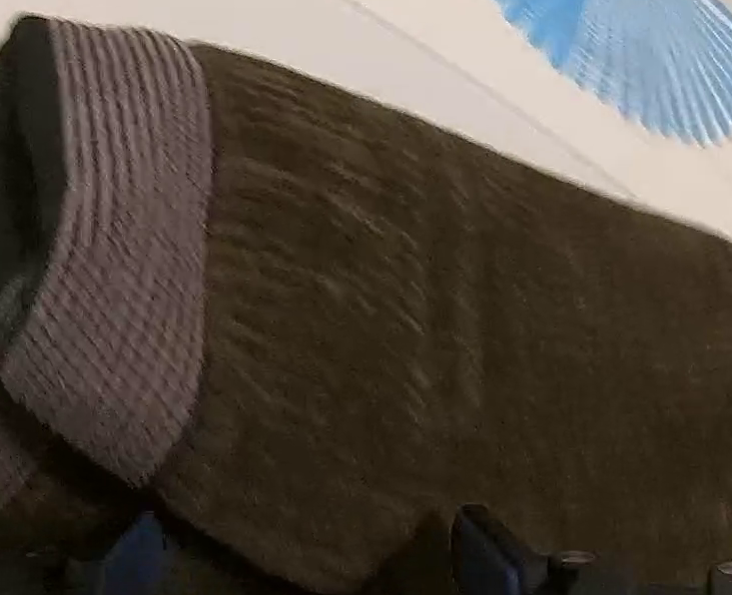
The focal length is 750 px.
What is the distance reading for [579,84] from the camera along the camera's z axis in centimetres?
32.7

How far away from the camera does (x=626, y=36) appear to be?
0.357 metres

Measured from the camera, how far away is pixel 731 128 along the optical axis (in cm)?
39.0

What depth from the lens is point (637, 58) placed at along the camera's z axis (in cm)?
35.8

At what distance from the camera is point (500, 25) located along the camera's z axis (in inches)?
12.24

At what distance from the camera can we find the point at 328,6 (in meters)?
0.267

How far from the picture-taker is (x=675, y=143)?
355mm

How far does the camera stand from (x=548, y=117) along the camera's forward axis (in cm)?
31.1
